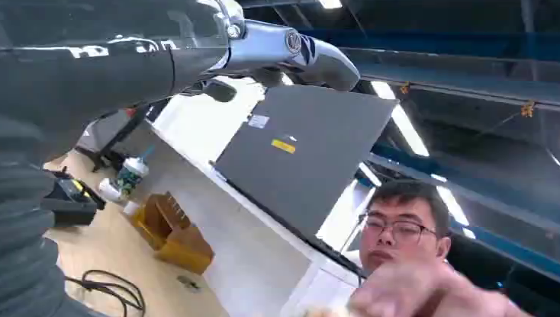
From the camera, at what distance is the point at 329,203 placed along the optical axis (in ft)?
1.579

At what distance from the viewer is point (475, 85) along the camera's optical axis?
2.414 metres

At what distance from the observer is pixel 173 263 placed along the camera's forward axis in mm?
831

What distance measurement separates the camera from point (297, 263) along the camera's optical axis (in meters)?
0.730

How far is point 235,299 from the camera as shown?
0.787m

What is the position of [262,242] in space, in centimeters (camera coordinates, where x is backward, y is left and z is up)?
(-81.8, 4.5, -21.1)

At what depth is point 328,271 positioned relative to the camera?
18.82 inches

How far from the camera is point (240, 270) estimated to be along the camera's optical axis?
0.817 metres

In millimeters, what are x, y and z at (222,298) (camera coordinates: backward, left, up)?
(-808, 143, -347)

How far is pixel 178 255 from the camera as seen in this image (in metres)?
0.830

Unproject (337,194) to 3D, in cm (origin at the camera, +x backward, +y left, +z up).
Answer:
(-48.1, -8.4, -5.3)

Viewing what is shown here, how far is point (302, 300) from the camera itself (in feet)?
1.518

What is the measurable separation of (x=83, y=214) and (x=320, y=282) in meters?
0.489
